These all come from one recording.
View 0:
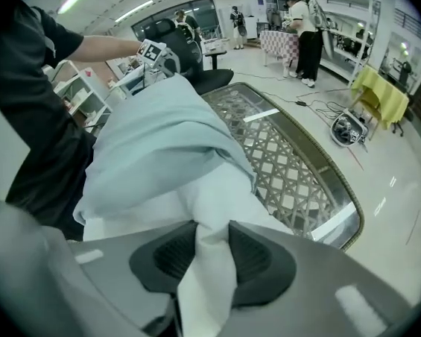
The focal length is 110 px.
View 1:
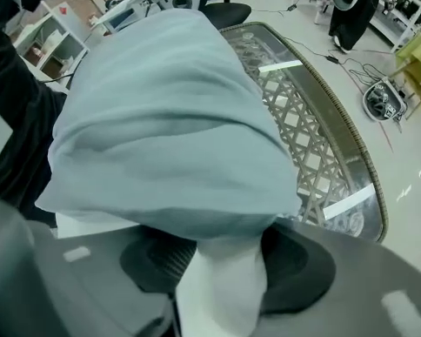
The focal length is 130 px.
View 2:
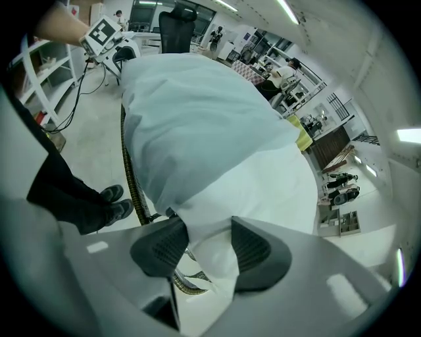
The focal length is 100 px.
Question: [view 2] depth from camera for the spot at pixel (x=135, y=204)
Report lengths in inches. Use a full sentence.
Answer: The spot at pixel (x=135, y=204) has a depth from the camera of 6.1 in.

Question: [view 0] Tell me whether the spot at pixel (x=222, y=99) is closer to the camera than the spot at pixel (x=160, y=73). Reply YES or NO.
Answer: YES.

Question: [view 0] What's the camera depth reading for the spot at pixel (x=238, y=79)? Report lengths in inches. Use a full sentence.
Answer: Looking through the camera, the spot at pixel (x=238, y=79) is about 68.3 in away.

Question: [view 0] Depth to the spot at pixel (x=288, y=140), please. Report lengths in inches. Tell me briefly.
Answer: The depth of the spot at pixel (x=288, y=140) is 9.7 in.

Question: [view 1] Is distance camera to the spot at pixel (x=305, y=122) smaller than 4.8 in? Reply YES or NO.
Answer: NO.

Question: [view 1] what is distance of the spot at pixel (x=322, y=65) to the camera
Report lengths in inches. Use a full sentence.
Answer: The spot at pixel (x=322, y=65) is at a depth of 29.5 in.

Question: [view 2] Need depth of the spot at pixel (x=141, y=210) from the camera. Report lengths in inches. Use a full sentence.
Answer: The spot at pixel (x=141, y=210) appears at a camera distance of 6.2 in.

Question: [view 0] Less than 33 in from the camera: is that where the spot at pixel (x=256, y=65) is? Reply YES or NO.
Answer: NO.

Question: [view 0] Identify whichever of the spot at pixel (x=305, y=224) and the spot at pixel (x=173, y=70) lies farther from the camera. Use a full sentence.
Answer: Seen from the camera, of the spot at pixel (x=305, y=224) and the spot at pixel (x=173, y=70) the further one is the spot at pixel (x=173, y=70).

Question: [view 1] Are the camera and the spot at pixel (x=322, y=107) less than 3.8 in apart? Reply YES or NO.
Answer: NO.

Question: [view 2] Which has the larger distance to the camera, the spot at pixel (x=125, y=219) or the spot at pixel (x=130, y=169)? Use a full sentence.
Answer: Between the spot at pixel (x=130, y=169) and the spot at pixel (x=125, y=219), the one that lies farther from the camera is the spot at pixel (x=125, y=219).

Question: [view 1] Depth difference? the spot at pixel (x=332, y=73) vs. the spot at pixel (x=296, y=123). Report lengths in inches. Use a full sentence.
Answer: The distance from the camera to the spot at pixel (x=332, y=73) exceeds that to the spot at pixel (x=296, y=123) by 20.3 in.

